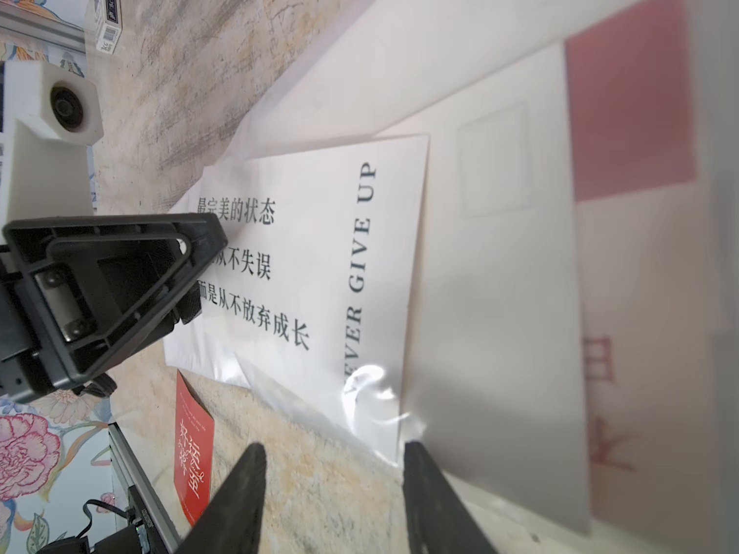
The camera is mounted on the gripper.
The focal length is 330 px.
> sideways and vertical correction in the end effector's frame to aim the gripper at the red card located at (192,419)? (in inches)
Aligning the claw with the red card located at (192,419) in gripper coordinates takes 5.4 inches to the left and 6.5 inches down.
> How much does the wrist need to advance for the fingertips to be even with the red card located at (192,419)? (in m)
0.164 meters forward.
